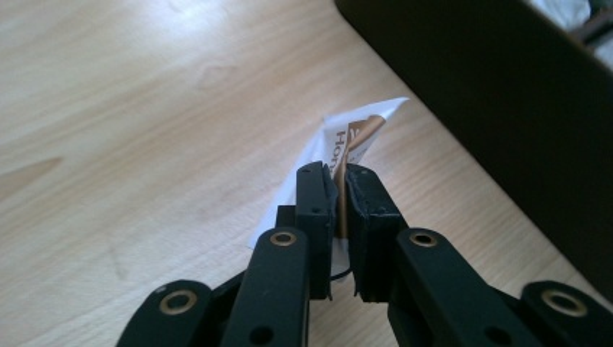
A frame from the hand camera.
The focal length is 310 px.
**Question:** For this image, determine the depth of pixel <36, 256>.
**Answer:** The z-distance from the camera to pixel <36, 256> is 11.4 centimetres.

**Question:** Distance of pixel <590, 151> from the lens?
**Answer:** Pixel <590, 151> lies at roughly 10.1 centimetres from the camera.

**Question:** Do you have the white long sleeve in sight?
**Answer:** no

